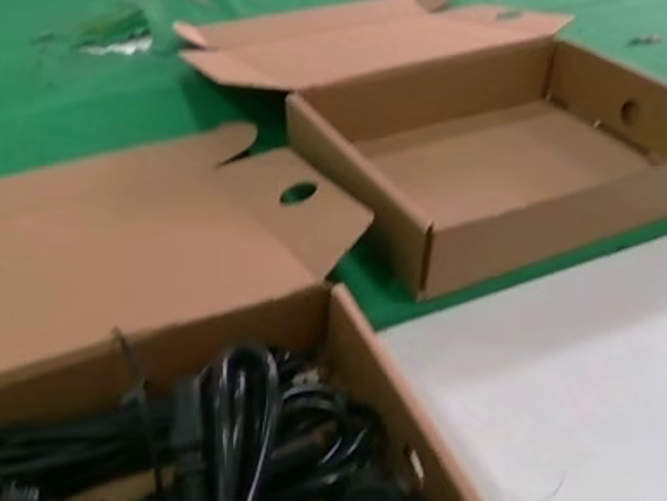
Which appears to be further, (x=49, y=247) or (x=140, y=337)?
(x=49, y=247)

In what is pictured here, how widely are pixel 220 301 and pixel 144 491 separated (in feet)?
0.31

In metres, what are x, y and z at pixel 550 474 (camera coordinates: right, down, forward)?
(0.102, 0.106, 0.330)

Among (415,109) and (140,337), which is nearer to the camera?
(140,337)

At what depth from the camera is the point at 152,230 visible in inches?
15.37

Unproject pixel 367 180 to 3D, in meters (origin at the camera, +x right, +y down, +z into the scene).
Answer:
(0.019, -0.041, 0.405)

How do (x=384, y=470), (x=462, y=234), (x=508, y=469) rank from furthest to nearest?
(x=462, y=234)
(x=508, y=469)
(x=384, y=470)

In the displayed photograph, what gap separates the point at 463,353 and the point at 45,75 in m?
0.43

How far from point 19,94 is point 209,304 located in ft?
1.11

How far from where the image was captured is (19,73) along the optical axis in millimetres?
569

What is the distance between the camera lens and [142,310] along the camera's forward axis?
0.33m

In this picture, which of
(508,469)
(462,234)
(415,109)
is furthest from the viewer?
(415,109)

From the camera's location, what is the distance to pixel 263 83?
48.9 cm

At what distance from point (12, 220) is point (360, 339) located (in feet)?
0.79

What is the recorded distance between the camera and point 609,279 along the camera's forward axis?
42.8cm

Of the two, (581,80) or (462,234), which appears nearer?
(462,234)

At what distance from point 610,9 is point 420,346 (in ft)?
1.75

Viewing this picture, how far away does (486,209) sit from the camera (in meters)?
0.47

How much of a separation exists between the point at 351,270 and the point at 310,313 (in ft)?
0.25

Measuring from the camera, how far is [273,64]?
56.5 centimetres

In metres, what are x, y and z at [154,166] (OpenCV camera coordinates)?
(-0.127, -0.059, 0.471)

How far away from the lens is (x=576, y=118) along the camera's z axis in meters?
0.56

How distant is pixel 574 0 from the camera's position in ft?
2.47
